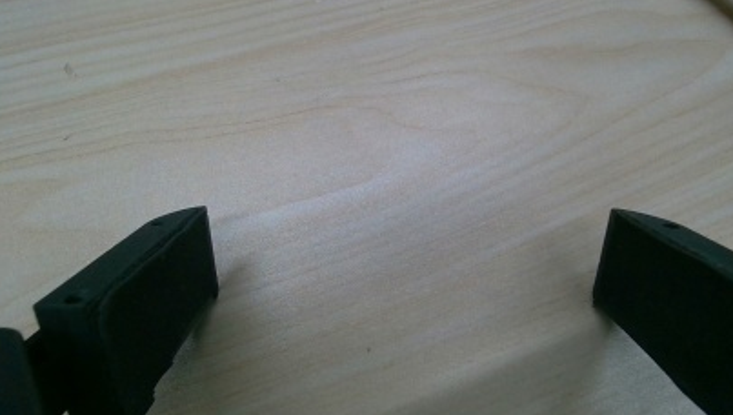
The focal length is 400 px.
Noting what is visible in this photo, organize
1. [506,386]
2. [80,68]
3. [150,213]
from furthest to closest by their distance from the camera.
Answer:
[80,68]
[150,213]
[506,386]

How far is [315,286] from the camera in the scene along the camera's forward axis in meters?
0.101

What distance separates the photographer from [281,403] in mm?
90

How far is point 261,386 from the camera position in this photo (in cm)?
9.2

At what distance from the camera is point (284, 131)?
122mm

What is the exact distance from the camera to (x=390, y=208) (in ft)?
0.361

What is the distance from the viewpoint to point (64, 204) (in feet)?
0.368

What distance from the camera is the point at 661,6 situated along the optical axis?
0.142 meters

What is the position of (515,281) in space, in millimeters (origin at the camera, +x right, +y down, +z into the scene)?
(38, 19, 101)

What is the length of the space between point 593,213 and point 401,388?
0.071 metres

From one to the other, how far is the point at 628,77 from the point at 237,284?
5.44 inches

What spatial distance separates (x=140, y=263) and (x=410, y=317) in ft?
0.199

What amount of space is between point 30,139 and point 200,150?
0.054m

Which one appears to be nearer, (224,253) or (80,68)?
(224,253)

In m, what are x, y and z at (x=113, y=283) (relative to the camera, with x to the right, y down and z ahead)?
(-0.039, 0.012, 0.061)

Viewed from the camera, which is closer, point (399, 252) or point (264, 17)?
point (399, 252)

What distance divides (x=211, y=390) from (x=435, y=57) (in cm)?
11.8

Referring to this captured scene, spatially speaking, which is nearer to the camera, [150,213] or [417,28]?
[150,213]

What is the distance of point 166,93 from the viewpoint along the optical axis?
128 millimetres

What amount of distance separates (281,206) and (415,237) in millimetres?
38

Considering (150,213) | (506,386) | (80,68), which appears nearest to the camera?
(506,386)

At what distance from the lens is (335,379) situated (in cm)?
9.2

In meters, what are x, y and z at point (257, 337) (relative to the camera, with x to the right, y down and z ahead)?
(-0.027, 0.032, 0.096)
